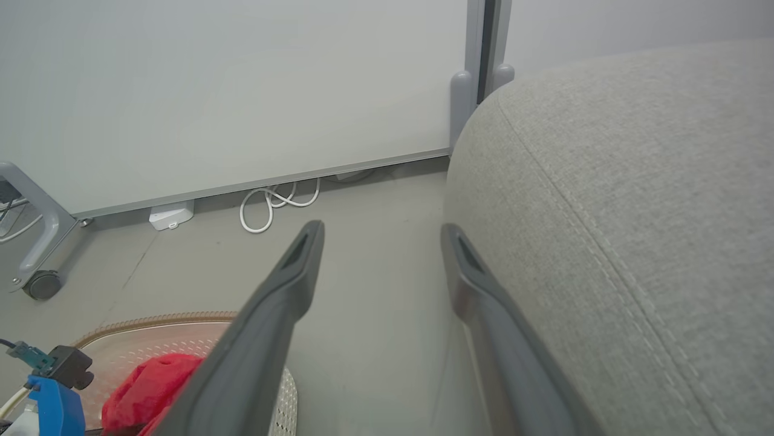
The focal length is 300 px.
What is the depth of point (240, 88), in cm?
52.0
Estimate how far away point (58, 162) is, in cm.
57.7
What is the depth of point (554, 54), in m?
0.533
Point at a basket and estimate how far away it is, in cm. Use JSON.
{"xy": [199, 320], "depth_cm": 35.1}
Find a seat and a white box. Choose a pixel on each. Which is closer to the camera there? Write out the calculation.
Seat: pixel (635, 212), depth ≈ 14.1 cm
White box: pixel (172, 215), depth ≈ 70.0 cm
Depths: 14.1 < 70.0
Closer to the camera: seat
